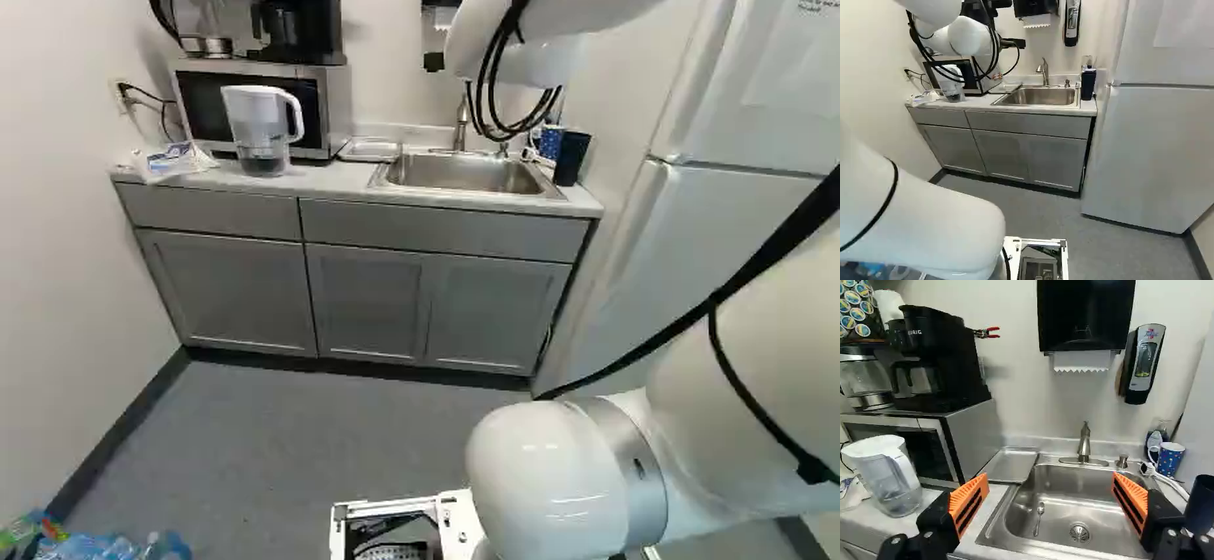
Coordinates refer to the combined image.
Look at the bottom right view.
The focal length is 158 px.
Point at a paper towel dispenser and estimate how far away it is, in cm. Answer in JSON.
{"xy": [1085, 316], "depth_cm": 48.2}
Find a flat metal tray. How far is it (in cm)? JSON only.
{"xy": [1011, 466], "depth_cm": 79.2}
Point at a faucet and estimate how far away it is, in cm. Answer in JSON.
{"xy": [1085, 444], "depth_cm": 76.9}
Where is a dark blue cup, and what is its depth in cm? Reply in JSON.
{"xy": [1208, 503], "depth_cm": 41.3}
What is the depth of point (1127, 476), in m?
0.758
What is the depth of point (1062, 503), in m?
0.837
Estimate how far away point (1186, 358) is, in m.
0.643
